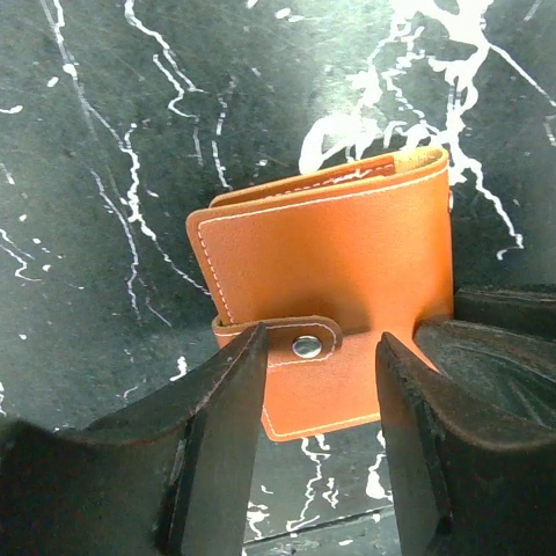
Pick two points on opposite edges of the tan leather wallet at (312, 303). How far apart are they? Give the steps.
True size ≈ 8.0 cm
Edge pixels: (214, 328), (451, 269)
Size in pixels = √((451 − 214)² + (328 − 269)²) = 244 px
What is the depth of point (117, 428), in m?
0.070
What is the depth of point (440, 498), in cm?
6.6
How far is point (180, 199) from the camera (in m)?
0.133
